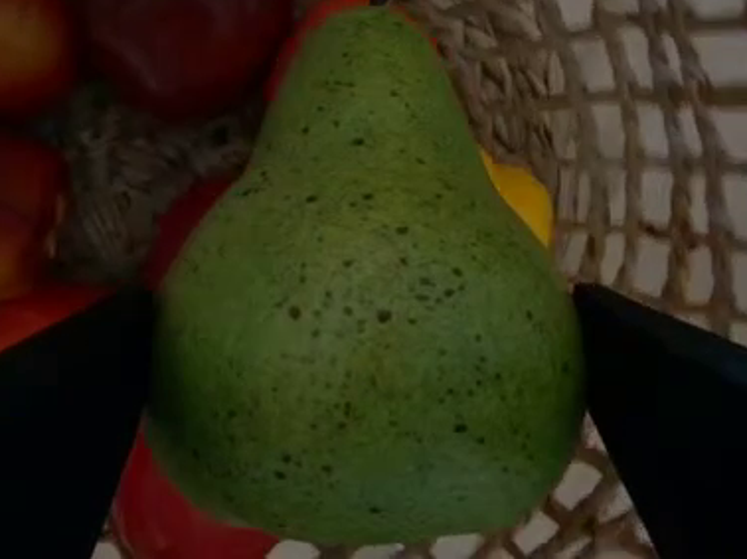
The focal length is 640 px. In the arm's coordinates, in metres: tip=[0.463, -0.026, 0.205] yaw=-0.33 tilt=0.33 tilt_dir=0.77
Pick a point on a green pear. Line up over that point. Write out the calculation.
Green pear: pixel (358, 293)
Going straight down, the gripper lands at: (374, 321)
Gap right in the image ~ -0.007 m
Gap up in the image ~ 0.009 m
Image right, in the arm's axes = (cos(yaw), sin(yaw)) = (cos(-0.33), sin(-0.33)) = (0.946, -0.324)
Image up, in the arm's axes = (-sin(yaw), cos(yaw)) = (0.324, 0.946)
Move = gap right * image right + gap up * image up = -0.007 * (0.946, -0.324) + 0.009 * (0.324, 0.946) = (-0.004, 0.011) m
Goal = tip + move = (0.463, -0.026) + (-0.004, 0.011) = (0.459, -0.015) m
Distance to move = sqrt((-0.004)**2 + 0.011**2) = 0.012 m
Lined up to begin with (within 0.02 m)? 0.012 < 0.02, so yes
